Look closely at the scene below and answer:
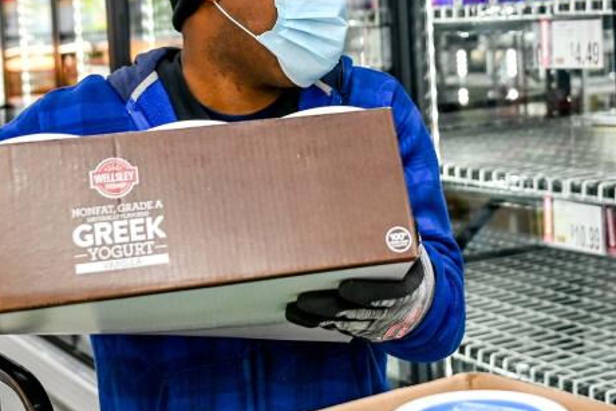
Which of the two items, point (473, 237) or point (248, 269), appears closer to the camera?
point (248, 269)

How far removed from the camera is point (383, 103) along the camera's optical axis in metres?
1.98

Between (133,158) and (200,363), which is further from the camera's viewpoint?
(200,363)

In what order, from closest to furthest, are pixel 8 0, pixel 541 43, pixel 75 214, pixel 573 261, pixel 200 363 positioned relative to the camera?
pixel 75 214, pixel 200 363, pixel 541 43, pixel 573 261, pixel 8 0

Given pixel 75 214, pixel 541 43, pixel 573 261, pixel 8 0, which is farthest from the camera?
pixel 8 0

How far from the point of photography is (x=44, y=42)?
6.60 m

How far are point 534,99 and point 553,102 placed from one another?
74 mm

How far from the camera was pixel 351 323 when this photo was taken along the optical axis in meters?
1.52

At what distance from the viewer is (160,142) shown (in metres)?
1.34

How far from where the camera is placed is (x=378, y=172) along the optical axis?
54.6 inches

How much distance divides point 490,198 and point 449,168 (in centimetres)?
37

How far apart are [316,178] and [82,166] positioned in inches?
10.1

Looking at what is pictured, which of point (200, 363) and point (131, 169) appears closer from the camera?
point (131, 169)

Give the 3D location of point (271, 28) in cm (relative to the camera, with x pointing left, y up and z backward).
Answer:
(6, 29, -198)

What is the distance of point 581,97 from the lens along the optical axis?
15.0 ft

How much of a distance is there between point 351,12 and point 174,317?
2.40 metres

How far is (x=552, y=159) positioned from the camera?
3.87m

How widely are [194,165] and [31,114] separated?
0.73 meters

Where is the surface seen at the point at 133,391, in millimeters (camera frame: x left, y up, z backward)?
(286, -305, -2005)

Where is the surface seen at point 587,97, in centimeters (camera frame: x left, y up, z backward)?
(-107, 42, -464)

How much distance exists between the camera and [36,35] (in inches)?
262

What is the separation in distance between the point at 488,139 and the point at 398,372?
0.87 meters

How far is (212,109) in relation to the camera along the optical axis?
6.73ft
